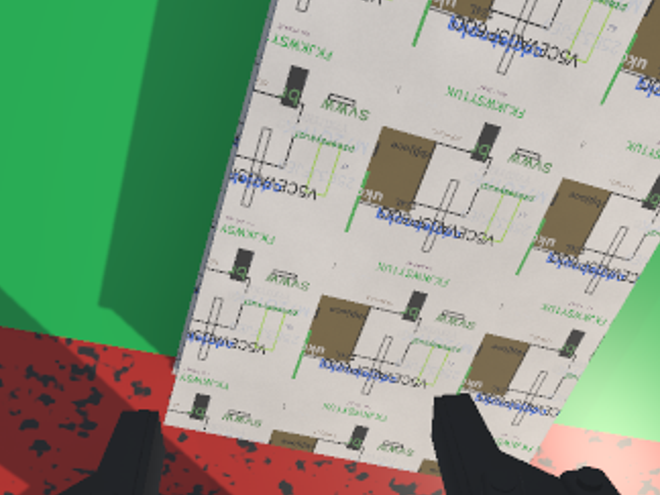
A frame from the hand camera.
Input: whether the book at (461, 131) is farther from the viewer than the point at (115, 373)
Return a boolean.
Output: False
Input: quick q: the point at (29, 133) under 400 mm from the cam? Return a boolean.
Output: True
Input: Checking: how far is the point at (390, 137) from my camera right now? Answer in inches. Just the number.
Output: 9.5
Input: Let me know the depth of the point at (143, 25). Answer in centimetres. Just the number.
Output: 25.2
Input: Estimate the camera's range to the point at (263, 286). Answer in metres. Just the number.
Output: 0.262
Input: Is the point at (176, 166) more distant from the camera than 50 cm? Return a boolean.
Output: False
